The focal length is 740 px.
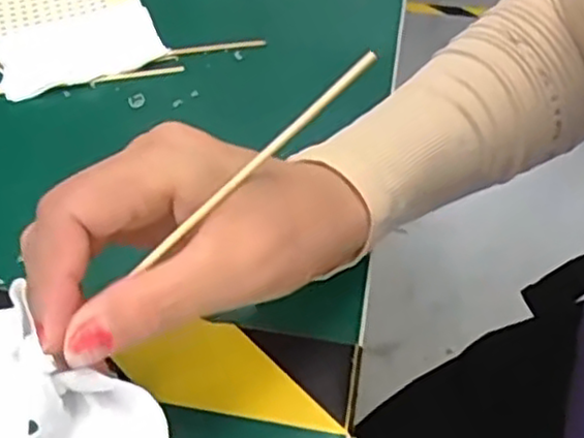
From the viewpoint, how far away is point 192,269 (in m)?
0.209

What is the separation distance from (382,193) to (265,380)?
0.084m

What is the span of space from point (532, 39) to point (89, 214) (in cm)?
23.3

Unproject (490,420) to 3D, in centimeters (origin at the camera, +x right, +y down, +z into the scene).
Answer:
(12.4, 12.7, 47.4)

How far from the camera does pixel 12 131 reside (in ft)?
1.271

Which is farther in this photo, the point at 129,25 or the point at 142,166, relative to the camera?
the point at 129,25

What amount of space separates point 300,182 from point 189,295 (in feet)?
0.195

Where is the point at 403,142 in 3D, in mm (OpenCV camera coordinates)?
(43, -30, 291)

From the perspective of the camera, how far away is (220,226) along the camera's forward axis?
0.217 m

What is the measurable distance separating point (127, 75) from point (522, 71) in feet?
0.694

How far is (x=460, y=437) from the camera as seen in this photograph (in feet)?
1.552

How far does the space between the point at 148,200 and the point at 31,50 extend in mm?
240

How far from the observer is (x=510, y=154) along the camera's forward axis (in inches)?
13.51

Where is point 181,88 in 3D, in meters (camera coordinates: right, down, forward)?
(-0.062, -0.073, 0.404)

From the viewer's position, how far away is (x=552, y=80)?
1.137 ft

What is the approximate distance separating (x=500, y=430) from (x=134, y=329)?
0.333 metres

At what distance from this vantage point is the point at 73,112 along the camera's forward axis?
39.6 centimetres

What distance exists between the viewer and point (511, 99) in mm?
334

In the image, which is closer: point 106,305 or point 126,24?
point 106,305

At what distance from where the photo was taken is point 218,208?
0.219 m
